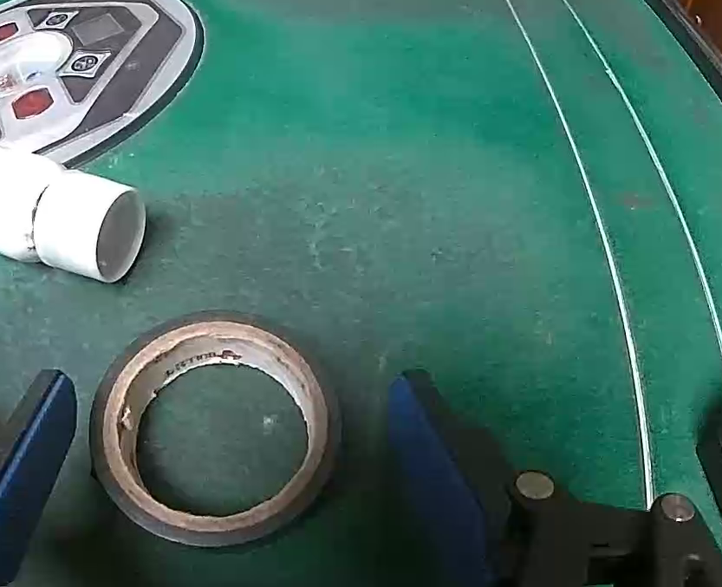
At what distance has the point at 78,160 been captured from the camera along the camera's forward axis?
0.564 feet

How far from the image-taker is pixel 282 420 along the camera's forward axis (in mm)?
133

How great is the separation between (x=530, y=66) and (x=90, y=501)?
0.25m

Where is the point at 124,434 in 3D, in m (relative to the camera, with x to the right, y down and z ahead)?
(-0.056, 0.036, 0.118)

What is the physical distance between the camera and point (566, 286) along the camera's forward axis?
166mm

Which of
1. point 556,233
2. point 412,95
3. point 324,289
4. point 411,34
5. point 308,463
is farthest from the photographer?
point 411,34

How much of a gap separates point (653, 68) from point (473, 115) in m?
0.15

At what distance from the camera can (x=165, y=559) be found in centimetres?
10.9

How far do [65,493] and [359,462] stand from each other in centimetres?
7.5

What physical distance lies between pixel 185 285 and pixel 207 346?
0.087 feet

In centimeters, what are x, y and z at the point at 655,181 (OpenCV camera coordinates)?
(12.9, -4.2, 20.0)

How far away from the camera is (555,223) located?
0.591ft

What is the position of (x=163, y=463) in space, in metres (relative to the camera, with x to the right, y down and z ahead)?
(-0.047, 0.044, 0.122)

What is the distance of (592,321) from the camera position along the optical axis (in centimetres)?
16.0

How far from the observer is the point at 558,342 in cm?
15.4

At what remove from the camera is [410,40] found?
0.24 meters

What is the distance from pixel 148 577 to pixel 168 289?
0.272 feet

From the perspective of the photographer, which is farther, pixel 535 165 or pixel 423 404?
pixel 535 165

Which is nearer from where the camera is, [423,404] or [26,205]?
[423,404]

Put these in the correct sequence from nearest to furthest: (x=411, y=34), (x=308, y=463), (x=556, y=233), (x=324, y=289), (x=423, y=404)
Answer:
(x=423, y=404) → (x=308, y=463) → (x=324, y=289) → (x=556, y=233) → (x=411, y=34)

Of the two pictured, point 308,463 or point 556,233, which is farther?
point 556,233

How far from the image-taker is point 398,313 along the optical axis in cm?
15.4
